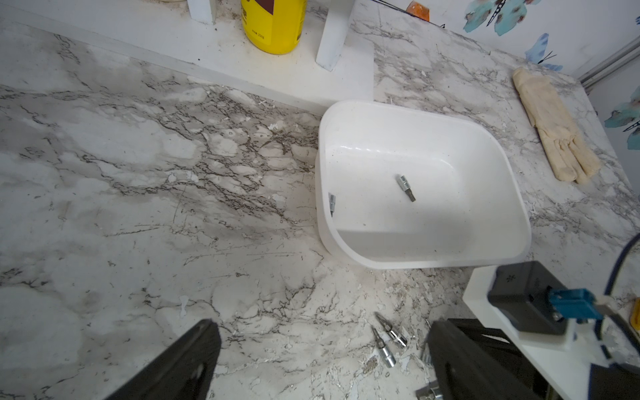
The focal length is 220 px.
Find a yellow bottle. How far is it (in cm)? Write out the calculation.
Position in the image: (272, 18)
Edges: (243, 27), (302, 27)
Apparent size = 302 - 243 = 59 px
Physical size: about 6.9 cm
Distance = focal length * physical size / apparent size = 220 * 6.9 / 59 = 25.7 cm
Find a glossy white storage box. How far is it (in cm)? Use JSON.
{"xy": [463, 225], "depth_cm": 30.5}
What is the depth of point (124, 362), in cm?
16.9
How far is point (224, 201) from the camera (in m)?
0.227
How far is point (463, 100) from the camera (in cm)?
40.2
